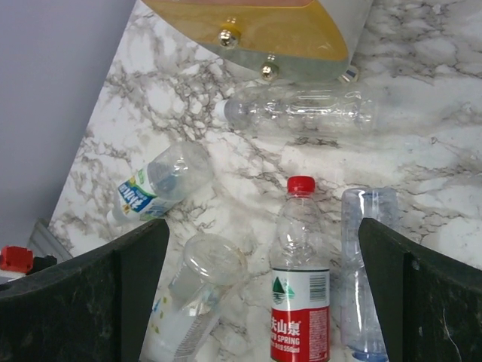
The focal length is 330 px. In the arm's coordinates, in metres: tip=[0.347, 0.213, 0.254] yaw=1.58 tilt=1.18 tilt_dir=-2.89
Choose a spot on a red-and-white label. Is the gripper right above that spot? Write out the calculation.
Red-and-white label: pixel (299, 342)
Spot straight below the gripper: (382, 244)
Offset right in the image ≈ -0.074 m
Offset up in the image ≈ -0.094 m
Image right, in the arm's axes = (cos(yaw), sin(yaw)) = (cos(1.58), sin(1.58)) = (-0.009, 1.000)
Image up, in the arm's axes = (-sin(yaw), cos(yaw)) = (-1.000, -0.009)
Move = offset right · image right + offset up · image up = -0.074 · (-0.009, 1.000) + (-0.094) · (-1.000, -0.009) = (0.095, -0.073) m
New position = tip + move = (0.347, 0.213) + (0.095, -0.073) = (0.442, 0.140) m
Length of the move = √(0.095² + (-0.073)²) = 0.120 m
Lined up (within 0.02 m)? 0.120 ≥ 0.02, so no
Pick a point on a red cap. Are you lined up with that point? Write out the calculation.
Red cap: pixel (301, 184)
Spot straight below the gripper: (382, 244)
Offset right in the image ≈ -0.072 m
Offset up in the image ≈ 0.067 m
Image right, in the arm's axes = (cos(yaw), sin(yaw)) = (cos(1.58), sin(1.58)) = (-0.009, 1.000)
Image up, in the arm's axes = (-sin(yaw), cos(yaw)) = (-1.000, -0.009)
Move = offset right · image right + offset up · image up = -0.072 · (-0.009, 1.000) + 0.067 · (-1.000, -0.009) = (-0.066, -0.073) m
New position = tip + move = (0.347, 0.213) + (-0.066, -0.073) = (0.281, 0.140) m
Length of the move = √((-0.066)² + (-0.073)²) = 0.098 m
Lined up (within 0.02 m)? 0.098 ≥ 0.02, so no
